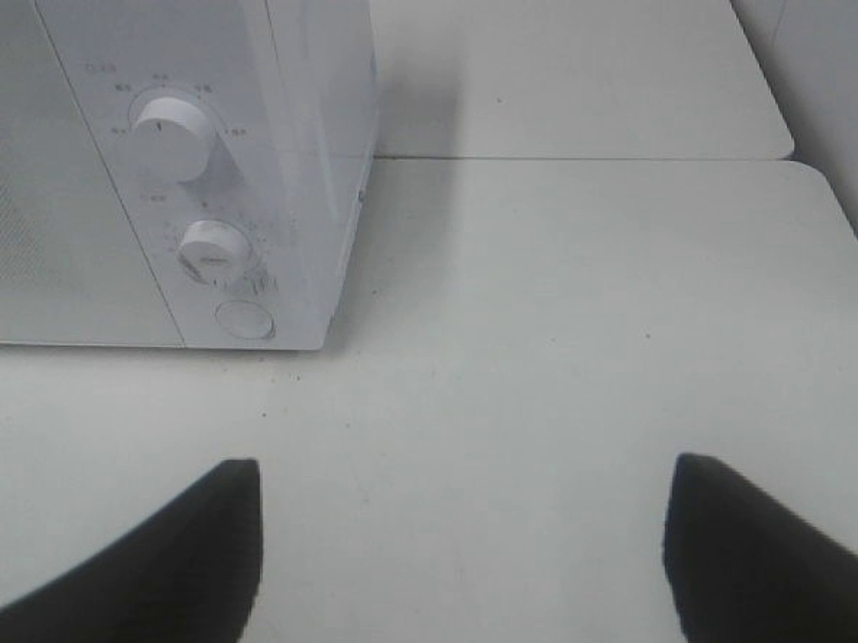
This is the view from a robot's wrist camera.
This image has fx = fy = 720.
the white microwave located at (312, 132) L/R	left
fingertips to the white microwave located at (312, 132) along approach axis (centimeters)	34.9
